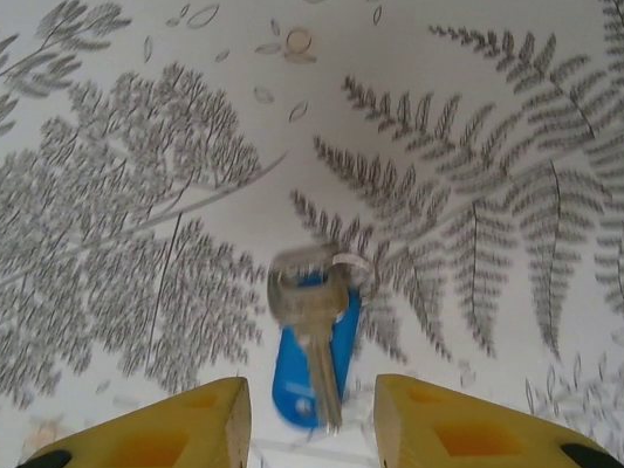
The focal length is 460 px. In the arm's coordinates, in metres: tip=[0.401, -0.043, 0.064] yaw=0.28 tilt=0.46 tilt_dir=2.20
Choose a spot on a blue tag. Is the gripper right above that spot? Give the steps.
Blue tag: at (294, 400)
Where the gripper would land: (336, 337)
Gap right in the picture ≈ -0.014 m
Gap up in the picture ≈ -0.021 m
Picture right, in the arm's axes = (cos(yaw), sin(yaw)) = (cos(0.28), sin(0.28)) = (0.961, 0.276)
Picture up, in the arm's axes = (-sin(yaw), cos(yaw)) = (-0.276, 0.961)
Move = gap right * picture right + gap up * picture up = -0.014 * (0.961, 0.276) + (-0.021) * (-0.276, 0.961) = (-0.008, -0.024) m
Target = tip + move = (0.401, -0.043) + (-0.008, -0.024) = (0.393, -0.067) m
Distance to move = sqrt((-0.008)^2 + (-0.024)^2) = 0.025 m
Lined up (within 0.02 m)? 0.025 >= 0.02, so no
